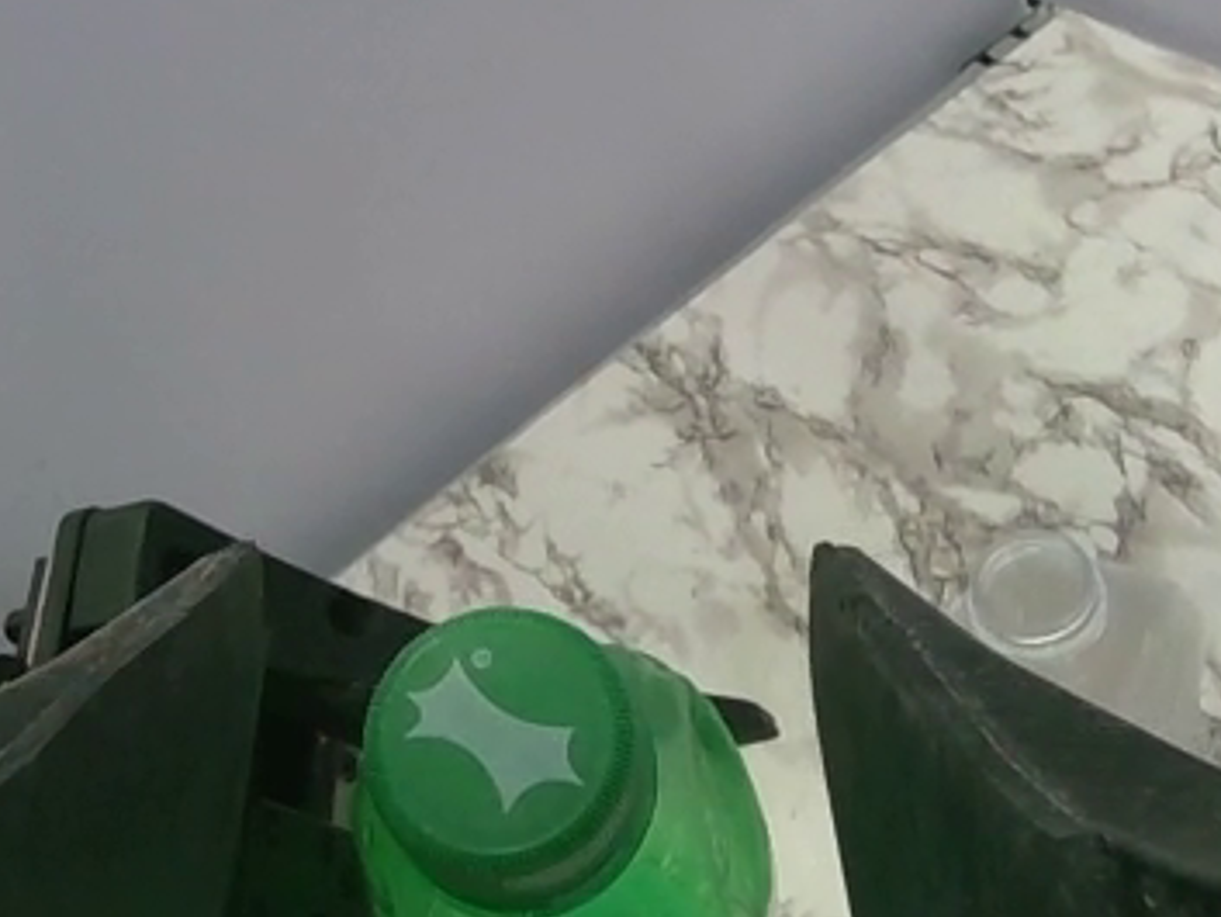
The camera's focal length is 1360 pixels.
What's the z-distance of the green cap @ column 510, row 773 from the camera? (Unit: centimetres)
Approx. 14.6 centimetres

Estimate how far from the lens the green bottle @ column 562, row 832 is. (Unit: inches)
Approx. 5.7 inches

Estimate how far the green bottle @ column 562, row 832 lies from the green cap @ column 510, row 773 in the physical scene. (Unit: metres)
Approx. 0.008 metres

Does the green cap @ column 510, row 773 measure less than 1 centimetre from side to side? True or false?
False

